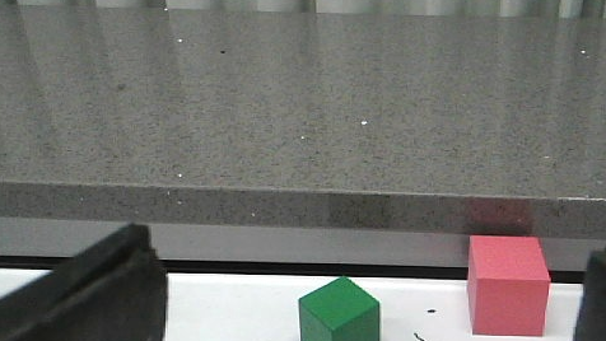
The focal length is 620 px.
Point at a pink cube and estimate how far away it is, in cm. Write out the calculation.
Location: (508, 276)
Edges: (507, 333), (510, 237)
Size in the image = √((510 - 507)² + (333 - 237)²) = 96 px
Physical size ≈ 8.1 cm
Depth = focal length · physical size / size in the image = 620 · 8.1 / 96 = 52.3 cm
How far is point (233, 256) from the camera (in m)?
0.60
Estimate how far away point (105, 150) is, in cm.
62.9
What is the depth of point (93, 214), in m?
0.59
